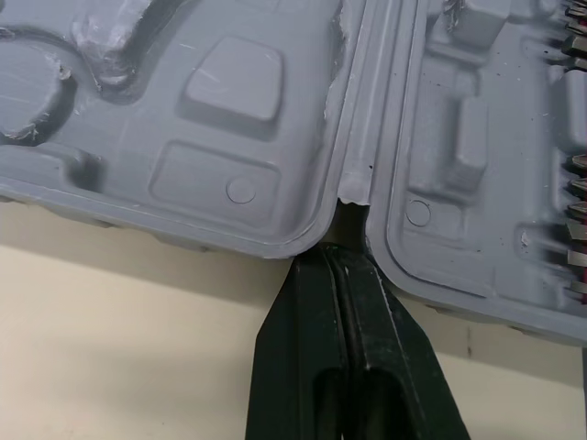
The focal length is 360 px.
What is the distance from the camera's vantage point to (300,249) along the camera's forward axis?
79mm

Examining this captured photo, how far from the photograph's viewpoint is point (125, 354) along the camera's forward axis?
3.49 inches

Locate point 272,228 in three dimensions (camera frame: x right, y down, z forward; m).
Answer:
(-0.006, 0.001, 0.095)

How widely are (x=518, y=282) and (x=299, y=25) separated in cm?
10.4

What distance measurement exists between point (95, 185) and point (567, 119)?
13.8cm

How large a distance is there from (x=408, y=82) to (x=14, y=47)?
106mm

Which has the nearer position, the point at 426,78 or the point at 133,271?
the point at 133,271

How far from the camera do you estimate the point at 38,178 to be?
0.252 feet

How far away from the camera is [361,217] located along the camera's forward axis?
0.098 m

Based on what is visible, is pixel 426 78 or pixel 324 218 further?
pixel 426 78

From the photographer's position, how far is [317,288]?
7.4cm

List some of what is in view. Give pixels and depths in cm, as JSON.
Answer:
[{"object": "hinge", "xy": [353, 188], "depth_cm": 8.7}]

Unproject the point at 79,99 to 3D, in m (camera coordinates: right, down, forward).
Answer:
(-0.059, -0.034, 0.096)

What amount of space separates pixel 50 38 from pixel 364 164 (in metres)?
0.092

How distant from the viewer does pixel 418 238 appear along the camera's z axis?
0.101 m

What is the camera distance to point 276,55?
110 mm

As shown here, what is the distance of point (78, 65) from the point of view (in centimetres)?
9.7

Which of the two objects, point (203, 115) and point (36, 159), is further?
point (203, 115)
